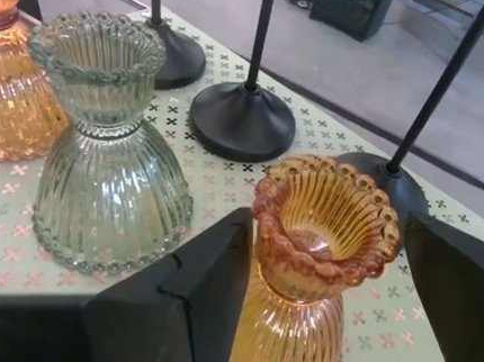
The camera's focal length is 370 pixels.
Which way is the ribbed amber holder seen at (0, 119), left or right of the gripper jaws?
left
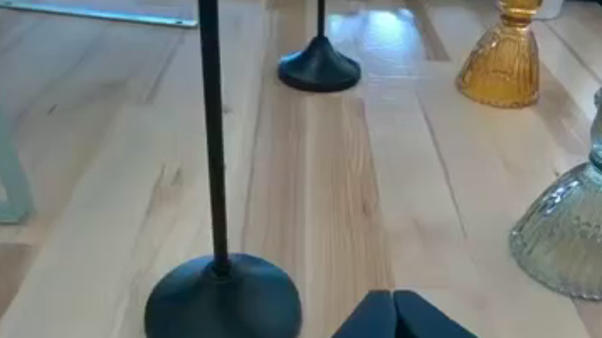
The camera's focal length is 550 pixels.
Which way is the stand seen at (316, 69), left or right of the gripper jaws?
left
